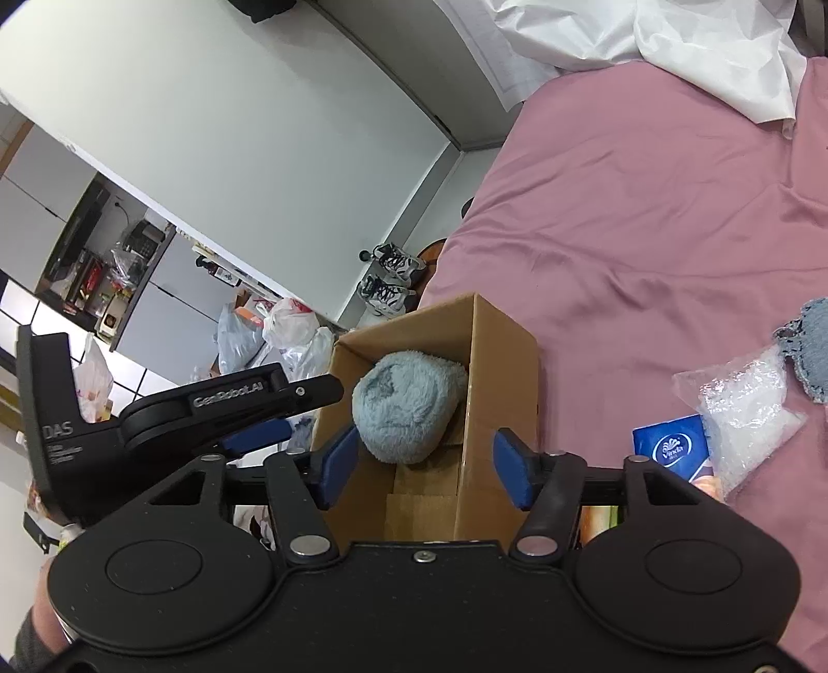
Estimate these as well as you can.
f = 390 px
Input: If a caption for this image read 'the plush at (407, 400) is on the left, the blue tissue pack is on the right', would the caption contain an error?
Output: no
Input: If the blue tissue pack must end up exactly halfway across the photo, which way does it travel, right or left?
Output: left
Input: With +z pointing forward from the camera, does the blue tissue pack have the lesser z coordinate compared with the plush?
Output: yes
